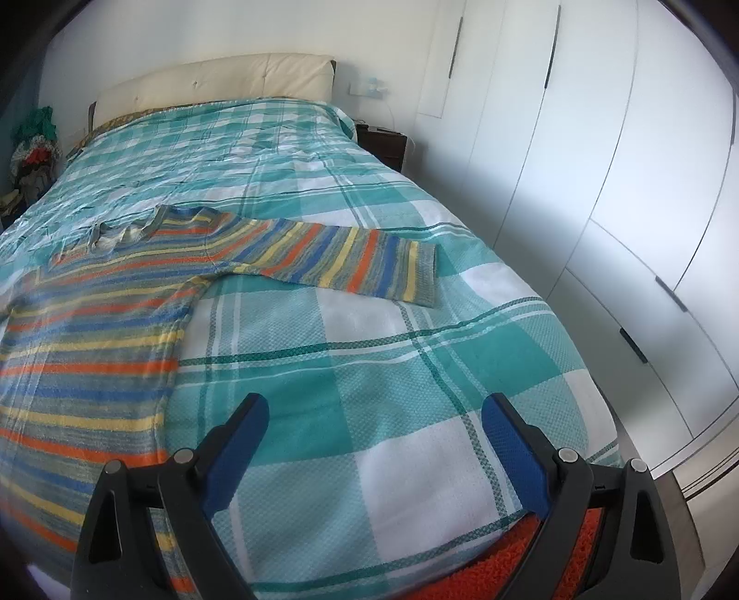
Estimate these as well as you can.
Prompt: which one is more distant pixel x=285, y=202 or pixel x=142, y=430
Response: pixel x=285, y=202

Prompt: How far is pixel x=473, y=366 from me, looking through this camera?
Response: 21.9 cm

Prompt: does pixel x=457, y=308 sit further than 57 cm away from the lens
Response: no

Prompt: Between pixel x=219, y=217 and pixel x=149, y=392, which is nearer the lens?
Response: pixel x=149, y=392

